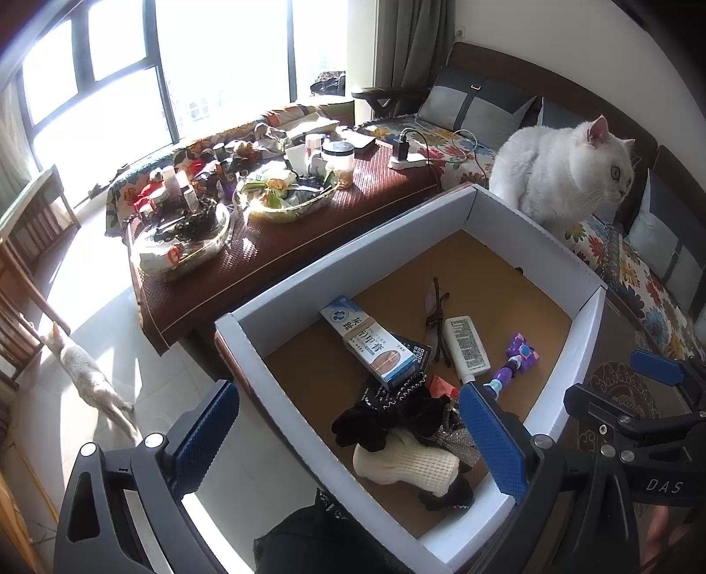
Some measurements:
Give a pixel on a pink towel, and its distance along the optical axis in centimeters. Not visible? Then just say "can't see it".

can't see it

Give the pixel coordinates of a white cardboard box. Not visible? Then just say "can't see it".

<344, 252>

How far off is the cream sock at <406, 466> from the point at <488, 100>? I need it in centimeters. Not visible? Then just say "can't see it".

156.4 cm or so.

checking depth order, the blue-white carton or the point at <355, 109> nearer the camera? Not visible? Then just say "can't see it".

I'd say the blue-white carton.

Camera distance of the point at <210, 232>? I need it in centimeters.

Its depth is about 53.4 cm.

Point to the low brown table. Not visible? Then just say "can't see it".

<274, 247>

